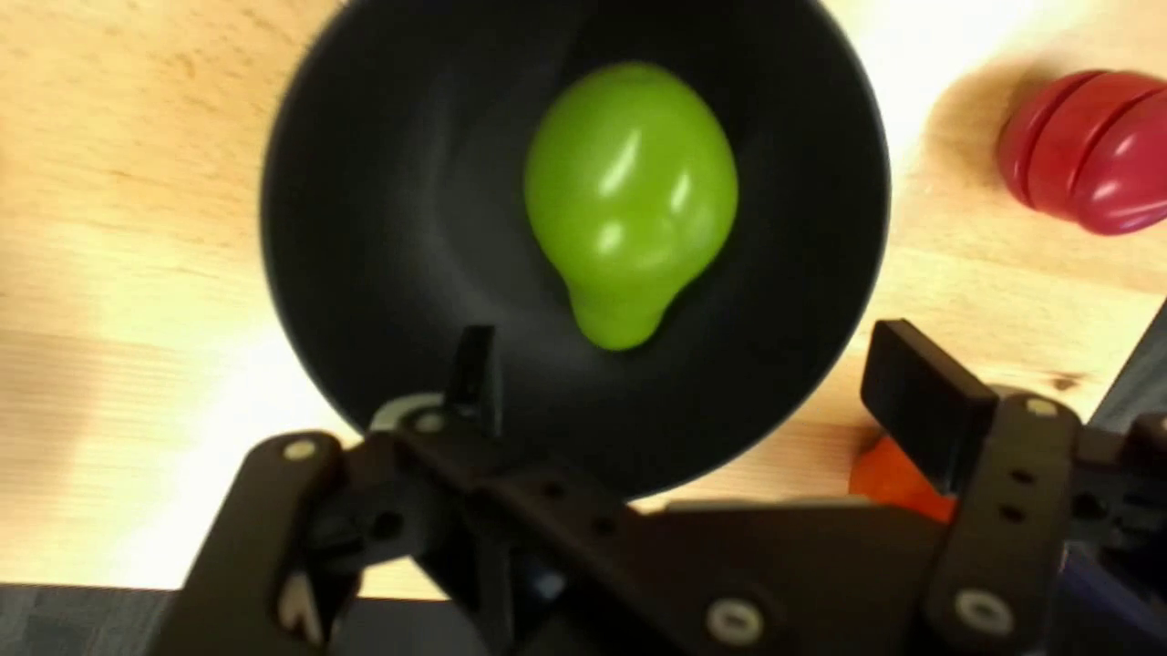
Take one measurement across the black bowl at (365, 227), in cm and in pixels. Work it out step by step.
True span: about 16.8 cm
Edge pixels: (263, 249), (882, 249)
Span in pixels = 882 - 263 = 619 px
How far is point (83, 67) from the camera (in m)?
0.208
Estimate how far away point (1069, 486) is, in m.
0.096
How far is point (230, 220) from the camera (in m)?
0.231
